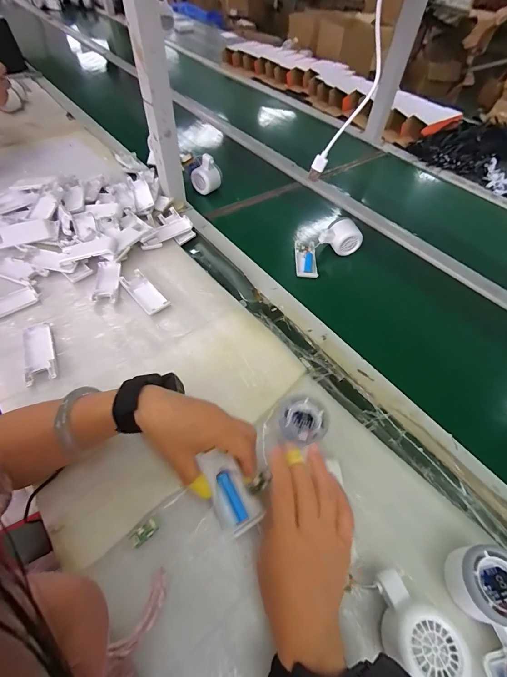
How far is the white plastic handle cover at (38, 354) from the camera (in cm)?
44.1
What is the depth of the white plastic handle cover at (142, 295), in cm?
52.3
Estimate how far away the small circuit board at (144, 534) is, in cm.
32.7
